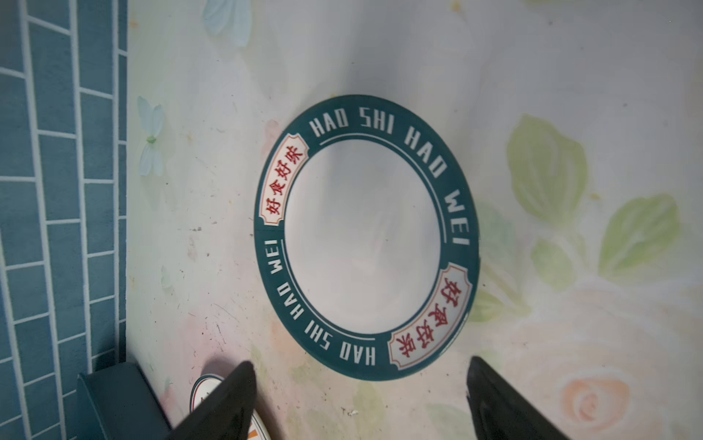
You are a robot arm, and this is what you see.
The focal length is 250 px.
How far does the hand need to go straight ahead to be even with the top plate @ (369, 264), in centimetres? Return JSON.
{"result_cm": 8.9}

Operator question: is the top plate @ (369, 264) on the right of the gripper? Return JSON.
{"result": true}

